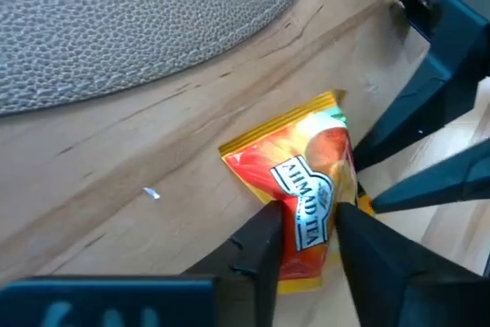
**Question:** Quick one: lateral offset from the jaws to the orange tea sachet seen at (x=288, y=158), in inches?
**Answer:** left by 0.4 inches

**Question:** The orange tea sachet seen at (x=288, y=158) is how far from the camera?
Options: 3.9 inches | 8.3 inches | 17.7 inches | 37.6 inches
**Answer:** 3.9 inches

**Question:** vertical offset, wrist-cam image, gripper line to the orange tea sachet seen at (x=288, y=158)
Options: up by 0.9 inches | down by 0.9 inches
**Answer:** up by 0.9 inches

